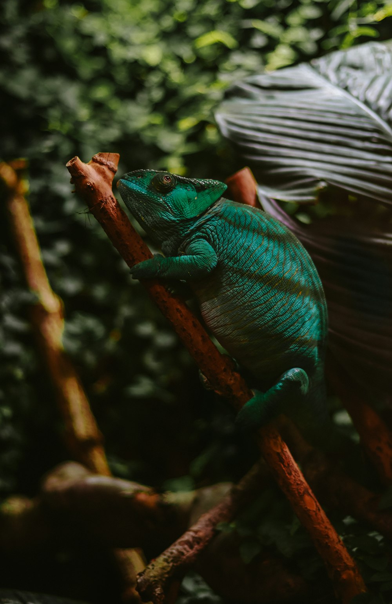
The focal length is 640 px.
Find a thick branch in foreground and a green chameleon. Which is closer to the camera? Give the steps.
Thick branch in foreground: pixel (194, 540), depth ≈ 59.4 cm
Green chameleon: pixel (240, 287), depth ≈ 52.9 cm
Compare the depths: 52.9 < 59.4
Closer: green chameleon
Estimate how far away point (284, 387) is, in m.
0.528
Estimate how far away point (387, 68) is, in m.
0.682
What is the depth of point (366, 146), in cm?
63.9
